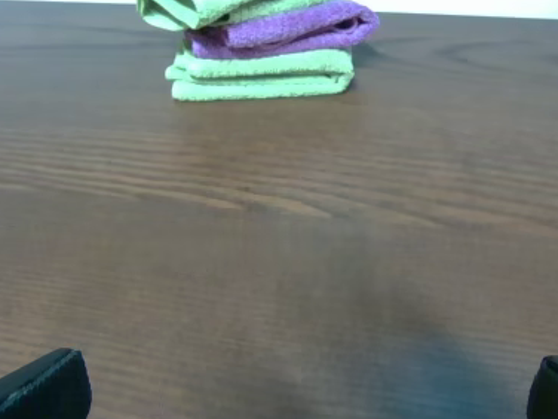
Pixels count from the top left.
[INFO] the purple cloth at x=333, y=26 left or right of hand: right
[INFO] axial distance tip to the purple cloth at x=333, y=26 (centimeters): 37.3
